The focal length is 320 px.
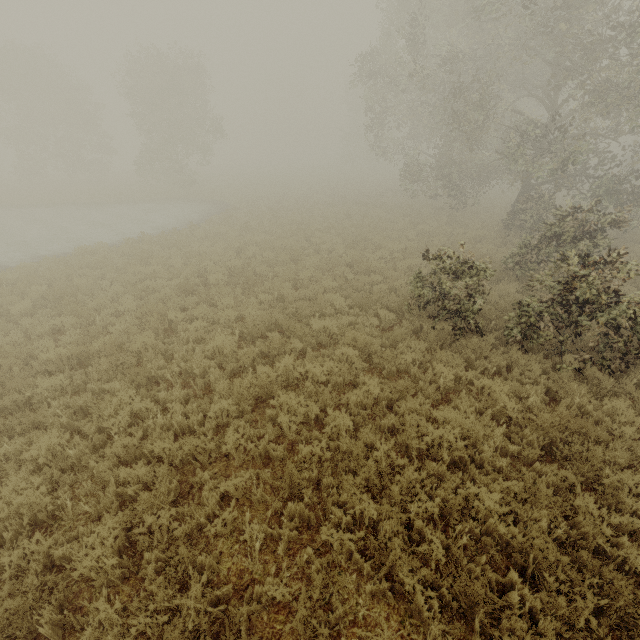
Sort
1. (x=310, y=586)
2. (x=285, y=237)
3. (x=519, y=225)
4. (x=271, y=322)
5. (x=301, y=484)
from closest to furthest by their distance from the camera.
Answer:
(x=310, y=586) → (x=301, y=484) → (x=271, y=322) → (x=285, y=237) → (x=519, y=225)

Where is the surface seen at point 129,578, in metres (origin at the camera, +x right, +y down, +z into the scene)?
(-2.45, 3.33, 4.12)

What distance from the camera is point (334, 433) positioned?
19.1 feet

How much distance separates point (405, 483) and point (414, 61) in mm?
18667

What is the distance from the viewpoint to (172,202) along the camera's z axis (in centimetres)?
2856

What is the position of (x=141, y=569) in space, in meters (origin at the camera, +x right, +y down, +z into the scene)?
(-2.34, 3.28, 4.20)

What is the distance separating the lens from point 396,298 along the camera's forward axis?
34.1 feet

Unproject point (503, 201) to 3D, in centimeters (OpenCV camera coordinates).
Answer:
(1469, -949, 2562)

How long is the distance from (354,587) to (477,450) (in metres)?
3.03

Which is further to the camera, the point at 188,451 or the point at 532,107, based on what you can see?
the point at 532,107

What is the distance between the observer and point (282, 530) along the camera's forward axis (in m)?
4.37

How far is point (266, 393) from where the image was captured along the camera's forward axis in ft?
22.6

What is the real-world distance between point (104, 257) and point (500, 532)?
1637 cm

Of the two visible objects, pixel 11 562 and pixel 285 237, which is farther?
pixel 285 237

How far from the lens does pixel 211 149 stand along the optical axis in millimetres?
31719

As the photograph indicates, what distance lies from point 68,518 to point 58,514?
0.50 feet

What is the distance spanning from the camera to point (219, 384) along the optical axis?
690cm

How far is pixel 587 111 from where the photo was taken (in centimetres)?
1283

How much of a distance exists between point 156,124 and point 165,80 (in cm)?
342

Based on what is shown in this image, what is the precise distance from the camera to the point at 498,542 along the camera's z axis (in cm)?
445

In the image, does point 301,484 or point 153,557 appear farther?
point 301,484

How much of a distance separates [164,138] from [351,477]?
3261cm

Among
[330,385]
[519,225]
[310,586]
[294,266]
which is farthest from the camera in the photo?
[519,225]
